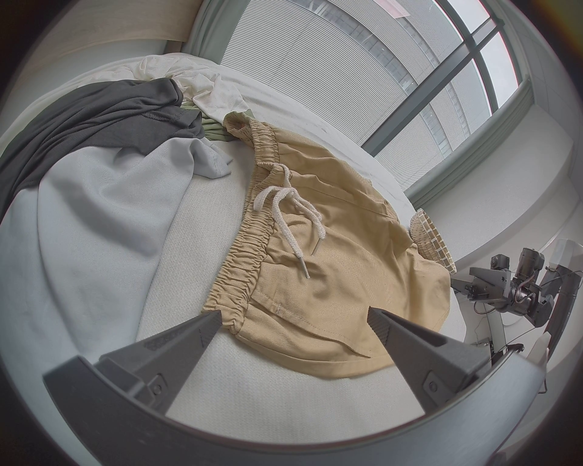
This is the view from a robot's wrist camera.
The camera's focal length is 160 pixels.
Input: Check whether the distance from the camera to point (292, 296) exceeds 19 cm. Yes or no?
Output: No
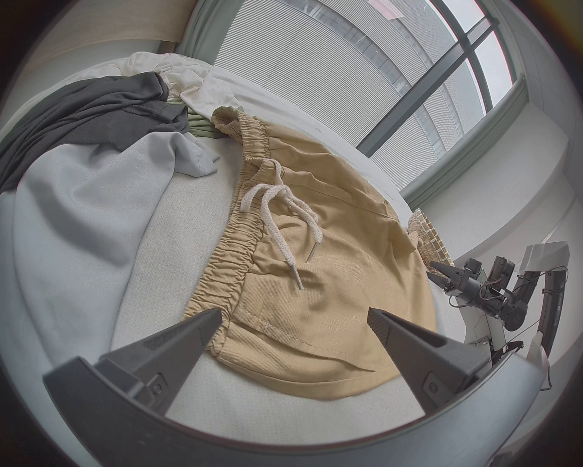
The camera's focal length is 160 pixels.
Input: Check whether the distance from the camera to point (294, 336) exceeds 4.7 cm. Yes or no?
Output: Yes
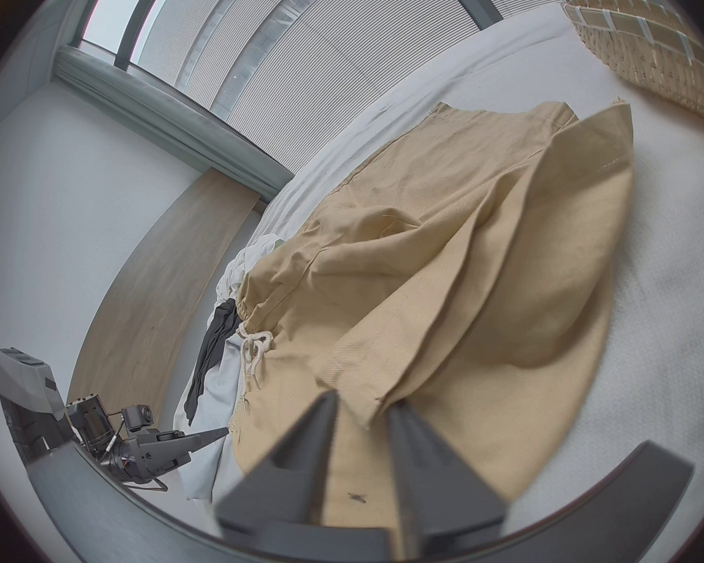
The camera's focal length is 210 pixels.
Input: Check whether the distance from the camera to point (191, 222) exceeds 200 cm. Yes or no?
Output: No
